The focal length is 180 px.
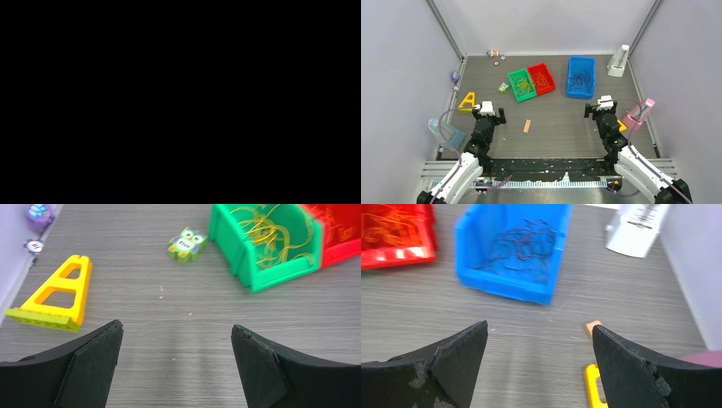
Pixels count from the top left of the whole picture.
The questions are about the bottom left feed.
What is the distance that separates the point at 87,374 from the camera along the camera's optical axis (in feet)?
0.308

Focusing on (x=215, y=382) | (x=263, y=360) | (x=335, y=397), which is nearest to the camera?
(x=335, y=397)

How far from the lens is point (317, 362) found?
0.072m

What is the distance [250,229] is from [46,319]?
0.363 m

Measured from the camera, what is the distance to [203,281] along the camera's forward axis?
313 millimetres

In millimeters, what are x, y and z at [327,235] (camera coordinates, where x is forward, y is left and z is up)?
(338, -273, 133)

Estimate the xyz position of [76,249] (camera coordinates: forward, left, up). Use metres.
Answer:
(0.355, 0.203, 0.111)

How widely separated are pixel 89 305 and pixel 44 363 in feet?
0.816

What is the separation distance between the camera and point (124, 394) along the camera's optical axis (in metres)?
0.232

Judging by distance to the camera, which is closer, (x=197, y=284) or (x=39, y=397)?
(x=39, y=397)

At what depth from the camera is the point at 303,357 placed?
0.082 metres

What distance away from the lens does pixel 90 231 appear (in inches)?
14.91

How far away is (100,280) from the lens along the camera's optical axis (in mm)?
318

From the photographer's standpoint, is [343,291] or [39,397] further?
[343,291]

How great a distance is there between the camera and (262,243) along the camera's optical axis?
0.326 meters

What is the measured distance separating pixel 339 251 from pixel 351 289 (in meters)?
0.068

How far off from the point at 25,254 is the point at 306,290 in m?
0.557
